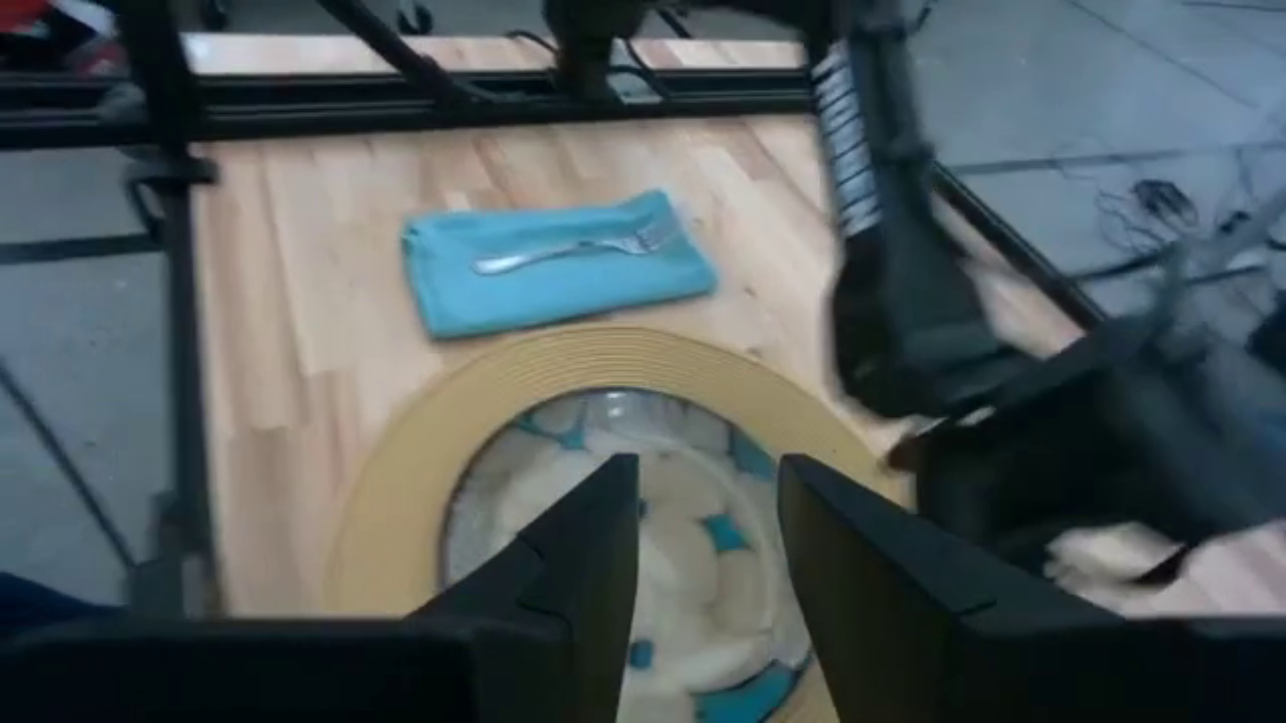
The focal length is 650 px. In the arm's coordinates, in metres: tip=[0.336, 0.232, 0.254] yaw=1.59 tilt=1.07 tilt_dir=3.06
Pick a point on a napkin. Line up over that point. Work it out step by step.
Napkin: pixel (591, 282)
Where the gripper would land: below the image
Gap right in the image: about -0.010 m
Gap up in the image: about 0.328 m
Image right, in the arm's axes = (cos(yaw), sin(yaw)) = (cos(1.59), sin(1.59)) = (-0.019, 1.000)
Image up, in the arm's axes = (-sin(yaw), cos(yaw)) = (-1.000, -0.019)
Move = gap right * image right + gap up * image up = -0.010 * (-0.019, 1.000) + 0.328 * (-1.000, -0.019) = (-0.328, -0.016) m
New position = tip + move = (0.336, 0.232) + (-0.328, -0.016) = (0.008, 0.216) m
Distance to move = sqrt((-0.328)^2 + (-0.016)^2) = 0.328 m
Already lined up (within 0.02 m)? 0.328 >= 0.02, so no
